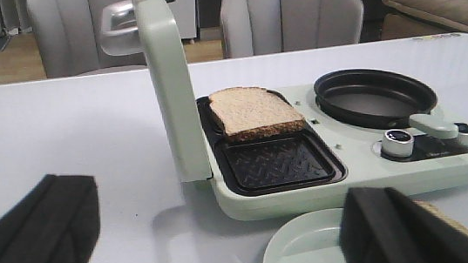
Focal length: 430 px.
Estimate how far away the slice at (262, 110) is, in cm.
58.4
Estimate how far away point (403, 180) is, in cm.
47.0
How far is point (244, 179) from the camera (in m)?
0.462
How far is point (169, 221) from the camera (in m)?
0.487
